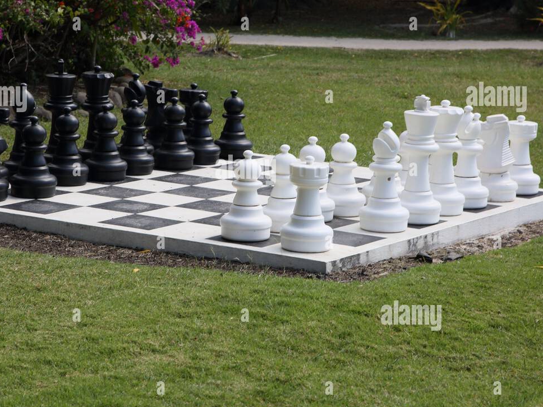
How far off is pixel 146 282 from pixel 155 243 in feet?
2.09

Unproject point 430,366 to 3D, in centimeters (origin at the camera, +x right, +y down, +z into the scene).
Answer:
(64, 66, 396)

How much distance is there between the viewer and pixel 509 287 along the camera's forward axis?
16.3 feet

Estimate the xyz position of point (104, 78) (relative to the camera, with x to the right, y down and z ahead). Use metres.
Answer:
(-1.20, -0.89, 6.94)

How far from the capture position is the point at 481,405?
142 inches

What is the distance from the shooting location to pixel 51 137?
6794 millimetres

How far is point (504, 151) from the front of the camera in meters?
6.57

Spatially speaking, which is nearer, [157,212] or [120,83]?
[157,212]

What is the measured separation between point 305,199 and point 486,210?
1.61 meters

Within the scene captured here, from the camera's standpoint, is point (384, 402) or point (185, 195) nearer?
point (384, 402)

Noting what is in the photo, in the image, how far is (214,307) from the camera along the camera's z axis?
446 centimetres

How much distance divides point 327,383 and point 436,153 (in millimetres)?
2663

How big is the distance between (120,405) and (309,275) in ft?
5.61

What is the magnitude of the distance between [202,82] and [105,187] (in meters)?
6.21

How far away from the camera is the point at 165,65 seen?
47.5 feet

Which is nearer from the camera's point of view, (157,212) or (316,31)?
(157,212)

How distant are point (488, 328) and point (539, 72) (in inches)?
404

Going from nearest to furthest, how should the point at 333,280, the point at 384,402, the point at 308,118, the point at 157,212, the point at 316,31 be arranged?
the point at 384,402
the point at 333,280
the point at 157,212
the point at 308,118
the point at 316,31

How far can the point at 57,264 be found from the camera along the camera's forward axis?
5.10m

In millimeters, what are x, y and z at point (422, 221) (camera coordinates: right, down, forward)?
(892, 108, 5816)

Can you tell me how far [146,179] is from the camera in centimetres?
687

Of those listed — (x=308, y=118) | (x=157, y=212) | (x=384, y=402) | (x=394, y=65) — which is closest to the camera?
(x=384, y=402)

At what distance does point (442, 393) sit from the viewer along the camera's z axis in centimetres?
370
